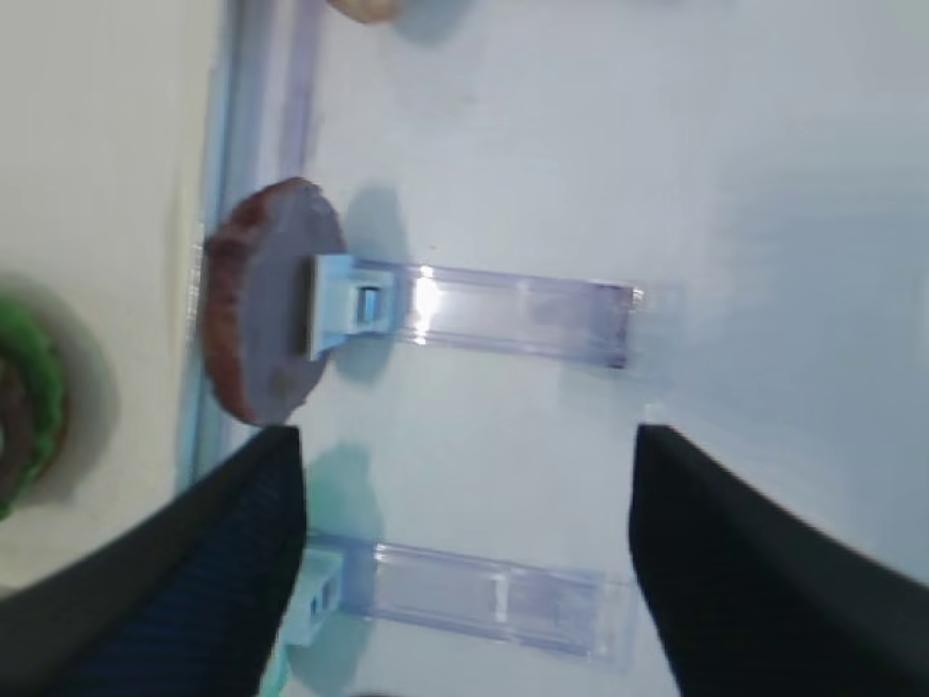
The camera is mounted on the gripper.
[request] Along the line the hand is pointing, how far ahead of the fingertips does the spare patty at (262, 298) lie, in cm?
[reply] 11.4
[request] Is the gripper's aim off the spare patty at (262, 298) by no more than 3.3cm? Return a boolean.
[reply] False
